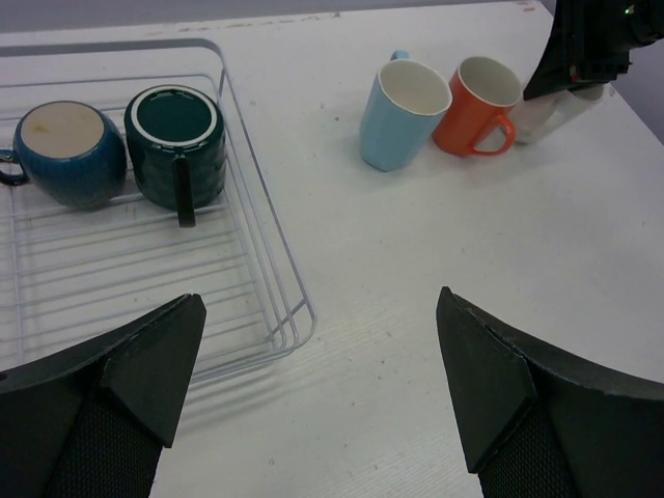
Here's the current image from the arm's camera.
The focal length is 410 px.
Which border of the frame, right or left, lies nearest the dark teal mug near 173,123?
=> left
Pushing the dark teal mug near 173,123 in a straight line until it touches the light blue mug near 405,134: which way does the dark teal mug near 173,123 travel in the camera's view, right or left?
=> right
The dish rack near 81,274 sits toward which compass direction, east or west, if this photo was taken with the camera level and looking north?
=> west
